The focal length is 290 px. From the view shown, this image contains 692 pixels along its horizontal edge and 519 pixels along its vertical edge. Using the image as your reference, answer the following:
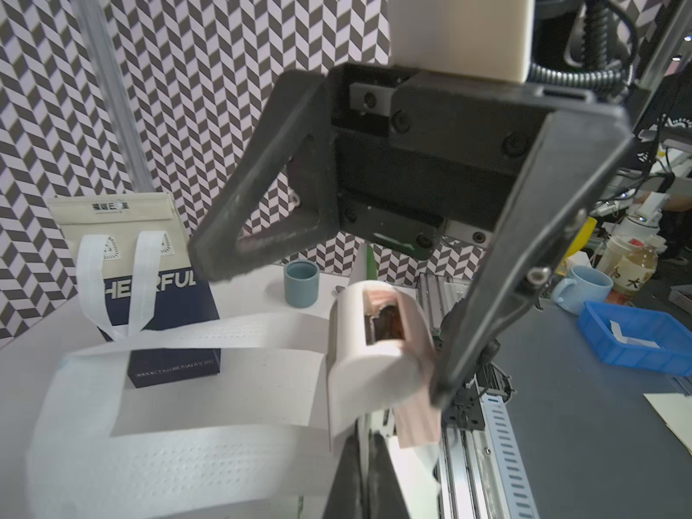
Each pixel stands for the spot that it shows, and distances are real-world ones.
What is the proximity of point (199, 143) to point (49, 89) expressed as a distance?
0.240 meters

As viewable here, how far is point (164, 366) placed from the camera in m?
0.440

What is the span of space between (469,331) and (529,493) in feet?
1.524

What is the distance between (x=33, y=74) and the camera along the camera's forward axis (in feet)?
1.676

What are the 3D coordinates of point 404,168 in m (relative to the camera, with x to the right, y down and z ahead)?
(0.026, -0.037, 0.129)

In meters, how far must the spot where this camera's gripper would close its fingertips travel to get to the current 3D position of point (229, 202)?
0.084

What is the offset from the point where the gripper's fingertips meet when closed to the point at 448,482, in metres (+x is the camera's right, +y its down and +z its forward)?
(0.136, 0.224, 0.280)

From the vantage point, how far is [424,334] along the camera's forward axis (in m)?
0.078

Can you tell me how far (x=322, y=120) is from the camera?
4.91 inches

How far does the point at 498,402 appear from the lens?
475mm

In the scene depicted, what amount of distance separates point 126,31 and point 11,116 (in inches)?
10.18

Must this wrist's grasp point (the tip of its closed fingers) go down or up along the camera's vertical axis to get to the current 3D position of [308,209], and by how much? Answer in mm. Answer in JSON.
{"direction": "up", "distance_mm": 79}

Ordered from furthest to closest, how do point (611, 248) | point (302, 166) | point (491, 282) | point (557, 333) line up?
point (611, 248), point (557, 333), point (302, 166), point (491, 282)

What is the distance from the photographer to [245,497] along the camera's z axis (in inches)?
3.79

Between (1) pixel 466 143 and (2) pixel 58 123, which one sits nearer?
(1) pixel 466 143

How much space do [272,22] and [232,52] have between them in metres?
0.098

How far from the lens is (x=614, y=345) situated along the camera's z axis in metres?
0.539

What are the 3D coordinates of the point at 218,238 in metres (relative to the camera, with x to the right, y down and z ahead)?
(-0.041, -0.006, 0.096)

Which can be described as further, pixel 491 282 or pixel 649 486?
pixel 649 486

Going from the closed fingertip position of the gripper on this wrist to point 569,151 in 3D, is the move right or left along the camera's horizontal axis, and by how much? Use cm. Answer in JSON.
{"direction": "right", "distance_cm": 5.7}

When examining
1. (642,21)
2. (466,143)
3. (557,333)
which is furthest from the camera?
(557,333)

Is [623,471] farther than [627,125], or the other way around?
[623,471]

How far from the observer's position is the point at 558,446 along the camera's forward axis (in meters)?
0.427

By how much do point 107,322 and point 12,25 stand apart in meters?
0.486

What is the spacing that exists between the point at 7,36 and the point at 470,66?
0.717m

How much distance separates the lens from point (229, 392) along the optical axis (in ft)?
1.466

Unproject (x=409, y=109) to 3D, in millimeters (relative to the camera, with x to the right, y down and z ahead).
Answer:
(23, -50, 108)
